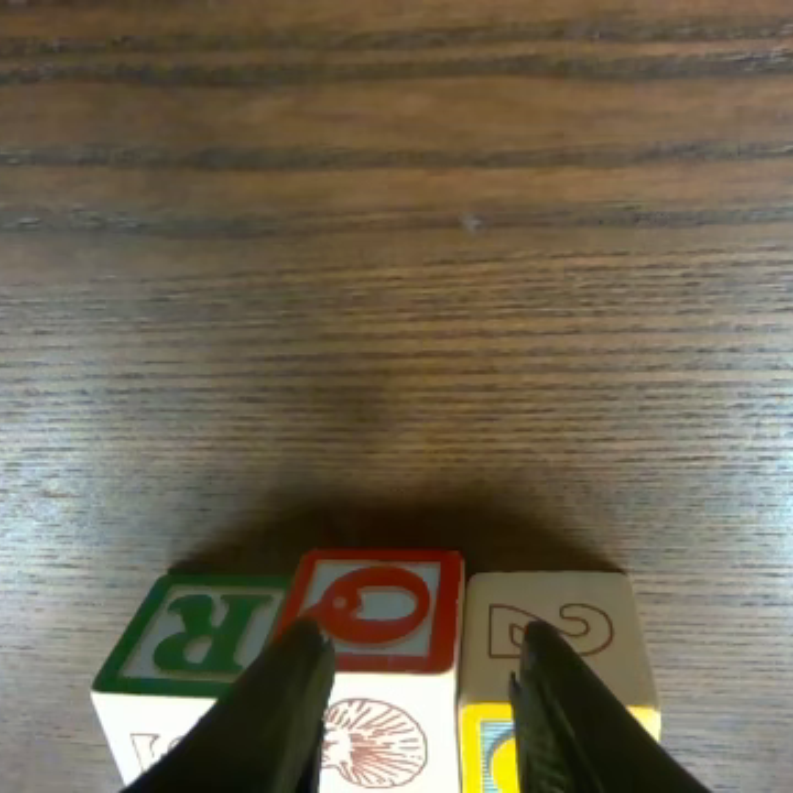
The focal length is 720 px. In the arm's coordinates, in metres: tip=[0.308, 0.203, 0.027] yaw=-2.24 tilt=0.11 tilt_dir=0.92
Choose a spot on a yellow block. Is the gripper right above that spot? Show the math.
Yellow block: at (490, 730)
Spot straight below the gripper: (438, 504)
Error right in the image: about 0.011 m
Error up in the image: about -0.021 m
Image right, in the arm's axes = (cos(yaw), sin(yaw)) = (cos(-2.24), sin(-2.24)) = (-0.620, -0.784)
Image up, in the arm's axes = (-sin(yaw), cos(yaw)) = (0.784, -0.620)
Move = error right * image right + error up * image up = 0.011 * (-0.620, -0.784) + (-0.021) * (0.784, -0.620) = (-0.023, 0.004) m
Target = tip + move = (0.308, 0.203) + (-0.023, 0.004) = (0.285, 0.207) m
Distance to move = sqrt((-0.023)^2 + 0.004^2) = 0.023 m
Lined up (within 0.02 m)? 0.023 >= 0.02, so no
